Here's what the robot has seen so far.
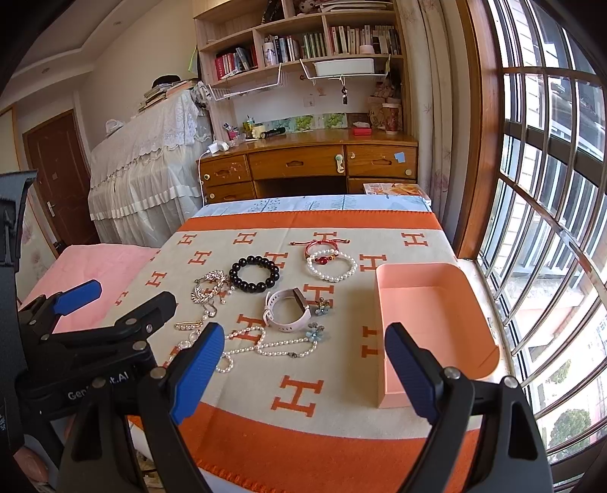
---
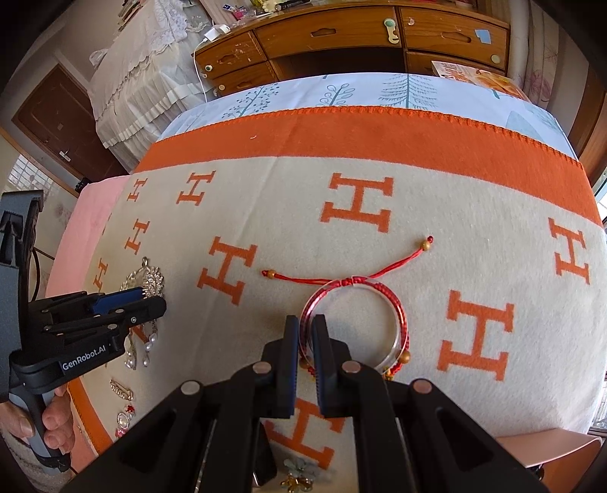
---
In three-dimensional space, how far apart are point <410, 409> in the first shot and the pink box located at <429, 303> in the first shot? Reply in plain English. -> From point <410, 409> in the first shot to the pink box located at <429, 303> in the first shot it is 15.2 cm.
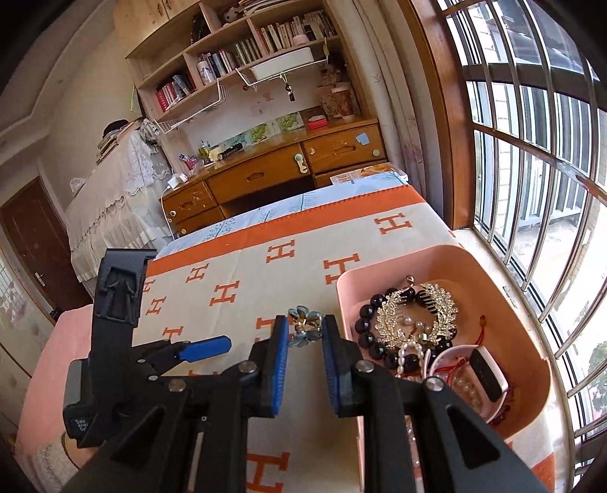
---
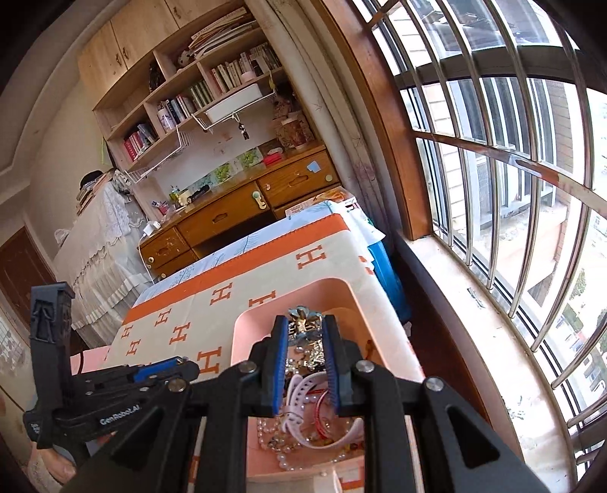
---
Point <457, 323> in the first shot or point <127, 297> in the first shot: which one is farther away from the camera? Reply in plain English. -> Comparing point <457, 323> in the first shot with point <127, 297> in the first shot, the object at greater depth is point <127, 297> in the first shot.
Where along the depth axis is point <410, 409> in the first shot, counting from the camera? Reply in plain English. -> The camera is separated from point <410, 409> in the first shot by 18.4 cm.
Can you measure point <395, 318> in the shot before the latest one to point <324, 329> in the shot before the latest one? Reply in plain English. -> The real-world distance between point <395, 318> in the shot before the latest one and point <324, 329> in the shot before the latest one is approximately 10.3 cm.
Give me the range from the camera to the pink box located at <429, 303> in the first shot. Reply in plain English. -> The pink box located at <429, 303> in the first shot is at a depth of 28.6 cm.
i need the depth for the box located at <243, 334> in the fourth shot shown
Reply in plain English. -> The distance between the lens and the box located at <243, 334> in the fourth shot shown is 23.8 cm.
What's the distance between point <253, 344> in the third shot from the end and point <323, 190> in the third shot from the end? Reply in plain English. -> Between point <253, 344> in the third shot from the end and point <323, 190> in the third shot from the end, the distance is 11.7 cm.
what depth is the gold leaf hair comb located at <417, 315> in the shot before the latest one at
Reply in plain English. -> The gold leaf hair comb located at <417, 315> in the shot before the latest one lies at roughly 19.0 cm from the camera.
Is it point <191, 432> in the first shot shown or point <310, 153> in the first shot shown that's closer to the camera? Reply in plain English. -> Of point <191, 432> in the first shot shown and point <310, 153> in the first shot shown, nearest the camera position is point <191, 432> in the first shot shown.
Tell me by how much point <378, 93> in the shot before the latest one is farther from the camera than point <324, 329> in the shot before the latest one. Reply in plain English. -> Subtracting the depth of point <324, 329> in the shot before the latest one from that of point <378, 93> in the shot before the latest one gives 58.9 cm.
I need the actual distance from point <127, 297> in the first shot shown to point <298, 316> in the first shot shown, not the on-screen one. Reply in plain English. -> The vector from point <127, 297> in the first shot shown to point <298, 316> in the first shot shown has a length of 38.0 cm.
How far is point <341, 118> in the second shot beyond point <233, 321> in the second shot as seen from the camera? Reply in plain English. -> Compared with point <233, 321> in the second shot, point <341, 118> in the second shot is farther from the lens by 4.1 cm.
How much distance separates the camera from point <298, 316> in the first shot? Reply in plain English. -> From the lens, point <298, 316> in the first shot is about 31.0 cm away.
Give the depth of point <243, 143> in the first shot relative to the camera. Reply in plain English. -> The scene depth at point <243, 143> in the first shot is 129.8 cm.
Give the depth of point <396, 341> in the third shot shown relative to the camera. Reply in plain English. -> Point <396, 341> in the third shot shown is at a depth of 17.2 cm.
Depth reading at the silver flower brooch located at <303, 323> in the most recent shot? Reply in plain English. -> The distance between the lens and the silver flower brooch located at <303, 323> in the most recent shot is 23.6 cm.
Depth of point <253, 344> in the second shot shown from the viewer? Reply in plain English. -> The depth of point <253, 344> in the second shot shown is 13.7 cm.
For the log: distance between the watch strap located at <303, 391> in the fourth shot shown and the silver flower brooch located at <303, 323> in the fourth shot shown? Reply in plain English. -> The distance from the watch strap located at <303, 391> in the fourth shot shown to the silver flower brooch located at <303, 323> in the fourth shot shown is 7.9 cm.
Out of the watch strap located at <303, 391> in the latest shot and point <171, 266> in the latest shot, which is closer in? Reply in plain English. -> Weighing the watch strap located at <303, 391> in the latest shot against point <171, 266> in the latest shot for camera distance, the nearer is the watch strap located at <303, 391> in the latest shot.
